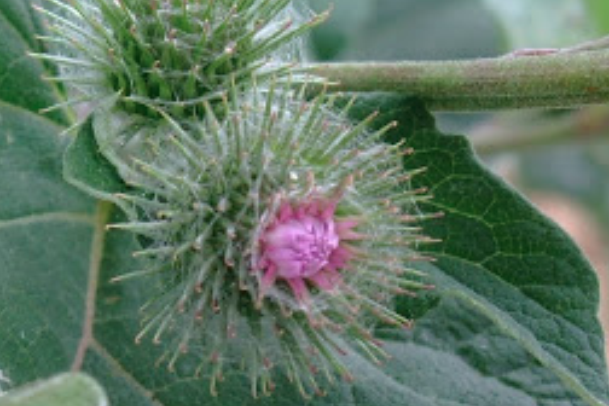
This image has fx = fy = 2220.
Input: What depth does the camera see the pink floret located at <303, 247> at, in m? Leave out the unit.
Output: 0.18
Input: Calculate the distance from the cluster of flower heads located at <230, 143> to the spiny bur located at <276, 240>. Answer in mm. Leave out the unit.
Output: 9
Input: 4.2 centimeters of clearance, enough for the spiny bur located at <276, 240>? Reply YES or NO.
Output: YES
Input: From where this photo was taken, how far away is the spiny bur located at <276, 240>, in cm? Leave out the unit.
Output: 18
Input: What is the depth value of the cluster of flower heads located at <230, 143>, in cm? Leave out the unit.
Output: 18
